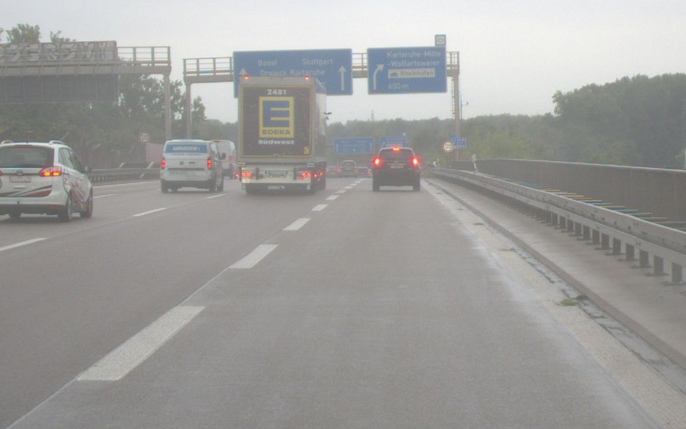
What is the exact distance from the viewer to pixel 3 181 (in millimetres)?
38470

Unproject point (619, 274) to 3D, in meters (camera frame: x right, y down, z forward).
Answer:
(3.05, 0.66, 21.54)

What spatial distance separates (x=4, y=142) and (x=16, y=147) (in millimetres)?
598

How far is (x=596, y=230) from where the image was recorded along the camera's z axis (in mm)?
30054

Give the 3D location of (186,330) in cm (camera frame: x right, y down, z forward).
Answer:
(-131, 97, 1654)

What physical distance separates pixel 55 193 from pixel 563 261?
1626 cm

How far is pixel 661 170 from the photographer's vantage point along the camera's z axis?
28.9 meters

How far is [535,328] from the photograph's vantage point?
16910 millimetres

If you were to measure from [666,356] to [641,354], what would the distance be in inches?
7.2

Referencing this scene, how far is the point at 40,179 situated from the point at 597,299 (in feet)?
68.5

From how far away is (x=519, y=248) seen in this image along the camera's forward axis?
2892cm

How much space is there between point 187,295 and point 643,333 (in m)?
6.23

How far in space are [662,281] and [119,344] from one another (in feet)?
23.5

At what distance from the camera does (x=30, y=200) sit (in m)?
38.5

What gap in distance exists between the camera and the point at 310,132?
65073 mm

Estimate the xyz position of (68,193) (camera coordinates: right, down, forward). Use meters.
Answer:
(-5.39, -0.42, 38.67)

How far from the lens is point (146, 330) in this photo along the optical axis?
16.8m

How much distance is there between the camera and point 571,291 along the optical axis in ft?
67.1
